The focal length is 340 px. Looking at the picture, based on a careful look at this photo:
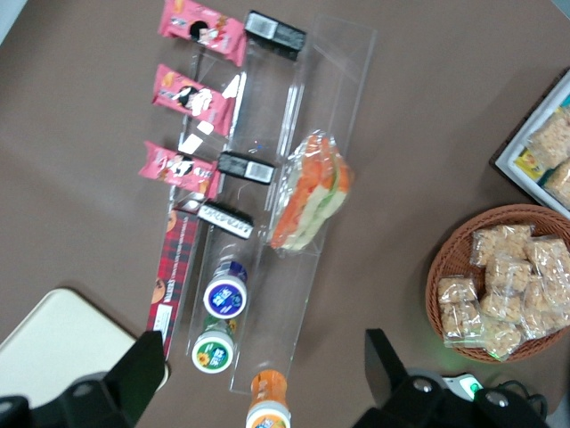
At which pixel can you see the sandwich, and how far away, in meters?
[310,191], 0.352 meters

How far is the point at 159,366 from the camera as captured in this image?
138 mm

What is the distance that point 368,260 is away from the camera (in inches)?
24.66

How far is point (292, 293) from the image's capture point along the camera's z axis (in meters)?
0.625

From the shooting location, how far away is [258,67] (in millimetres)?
551

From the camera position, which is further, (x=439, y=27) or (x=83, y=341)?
(x=83, y=341)

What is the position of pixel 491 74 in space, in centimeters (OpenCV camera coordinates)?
(34.0, -23.6, 57.2)

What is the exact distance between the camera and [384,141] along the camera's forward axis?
58.6 centimetres

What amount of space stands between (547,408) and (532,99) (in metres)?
0.607

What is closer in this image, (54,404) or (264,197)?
(54,404)

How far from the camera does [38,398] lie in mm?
644

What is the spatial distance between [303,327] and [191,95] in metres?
0.447

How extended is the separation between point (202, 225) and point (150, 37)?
30.7cm

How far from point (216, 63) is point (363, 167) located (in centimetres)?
29.6

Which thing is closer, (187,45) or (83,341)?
(187,45)

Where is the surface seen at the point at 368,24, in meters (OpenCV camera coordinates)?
(0.128, -0.306, 0.548)

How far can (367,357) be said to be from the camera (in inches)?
5.30

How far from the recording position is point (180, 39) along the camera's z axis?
0.539 metres
